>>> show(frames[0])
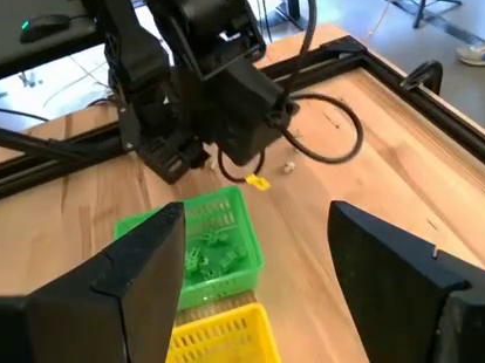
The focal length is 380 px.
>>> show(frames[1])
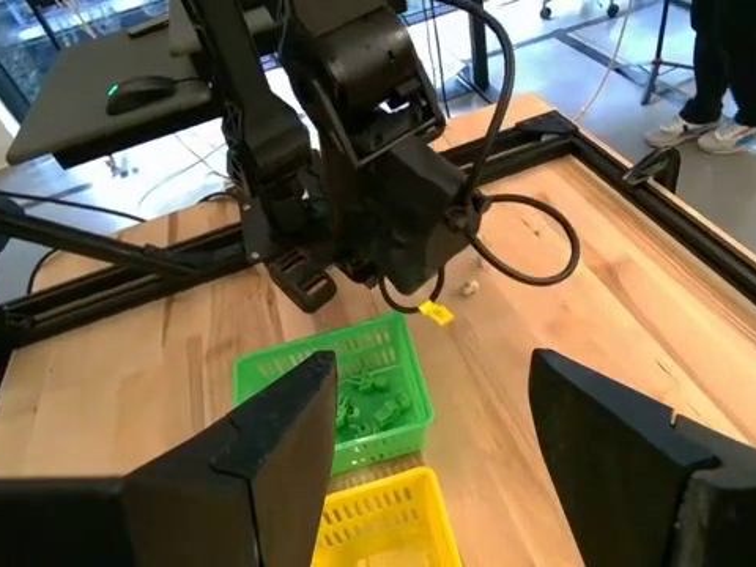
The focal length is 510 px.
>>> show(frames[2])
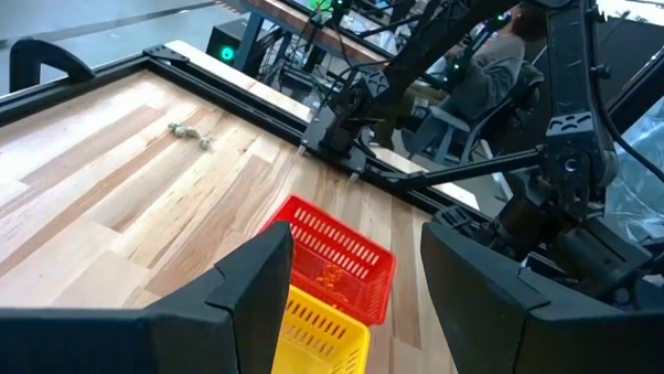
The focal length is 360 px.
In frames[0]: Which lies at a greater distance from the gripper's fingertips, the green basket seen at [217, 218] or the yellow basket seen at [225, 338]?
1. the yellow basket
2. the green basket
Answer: 2
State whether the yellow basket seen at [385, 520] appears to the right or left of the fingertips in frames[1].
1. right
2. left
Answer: 2
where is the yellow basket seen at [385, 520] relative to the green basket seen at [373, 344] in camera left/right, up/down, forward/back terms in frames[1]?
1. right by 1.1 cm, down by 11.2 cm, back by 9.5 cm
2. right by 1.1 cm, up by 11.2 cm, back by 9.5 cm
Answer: 1
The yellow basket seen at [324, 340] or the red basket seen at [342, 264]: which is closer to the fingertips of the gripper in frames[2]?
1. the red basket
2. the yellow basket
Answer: 2
